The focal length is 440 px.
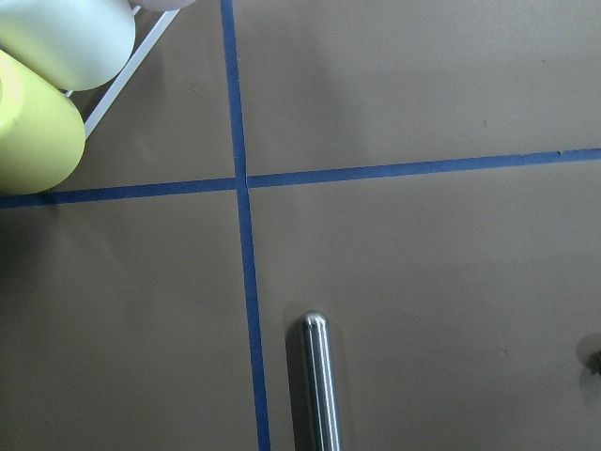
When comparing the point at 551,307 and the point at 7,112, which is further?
the point at 551,307

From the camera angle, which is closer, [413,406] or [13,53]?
[13,53]

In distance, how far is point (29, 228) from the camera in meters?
0.355

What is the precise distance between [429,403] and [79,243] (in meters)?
0.316

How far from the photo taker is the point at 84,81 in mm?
268

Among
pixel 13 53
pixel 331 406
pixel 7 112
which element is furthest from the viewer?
pixel 331 406

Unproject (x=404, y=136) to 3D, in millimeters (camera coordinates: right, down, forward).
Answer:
(85, -75, 360)

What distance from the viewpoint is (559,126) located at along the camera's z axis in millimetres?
362

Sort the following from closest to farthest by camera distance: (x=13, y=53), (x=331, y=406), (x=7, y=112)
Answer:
(x=7, y=112), (x=13, y=53), (x=331, y=406)

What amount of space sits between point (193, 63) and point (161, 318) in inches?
8.25

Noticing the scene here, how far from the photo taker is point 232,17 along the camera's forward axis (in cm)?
35.6

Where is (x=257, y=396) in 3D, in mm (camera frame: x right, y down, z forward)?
(-35, 139, 358)

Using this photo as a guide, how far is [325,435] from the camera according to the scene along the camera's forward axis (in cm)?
34.7

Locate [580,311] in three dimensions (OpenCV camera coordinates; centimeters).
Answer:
(23.3, 7.0, 36.3)

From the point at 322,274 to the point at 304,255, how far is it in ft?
0.072

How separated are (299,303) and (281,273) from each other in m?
0.029

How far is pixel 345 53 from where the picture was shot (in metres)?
0.358

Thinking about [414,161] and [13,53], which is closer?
[13,53]

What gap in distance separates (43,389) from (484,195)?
395 millimetres

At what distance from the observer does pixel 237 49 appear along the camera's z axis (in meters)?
0.357

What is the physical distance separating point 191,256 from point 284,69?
0.171 m

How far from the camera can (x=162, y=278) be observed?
1.172ft

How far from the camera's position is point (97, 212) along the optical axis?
0.356 meters
